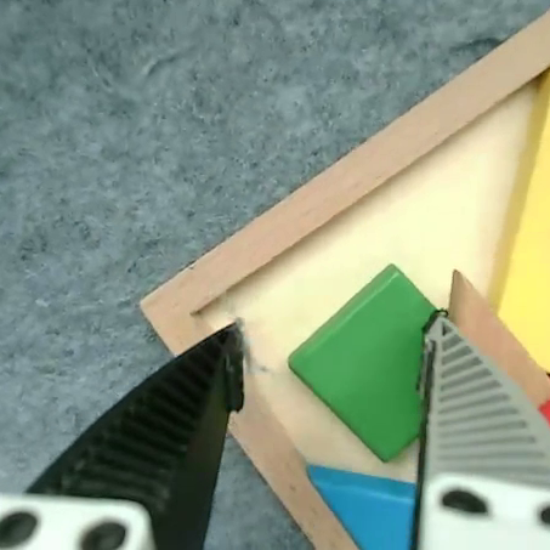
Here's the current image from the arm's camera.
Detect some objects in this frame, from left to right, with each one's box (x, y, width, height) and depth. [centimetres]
green square block: [289, 265, 144, 196]; 13.2 cm
blue block: [307, 466, 109, 84]; 13.8 cm

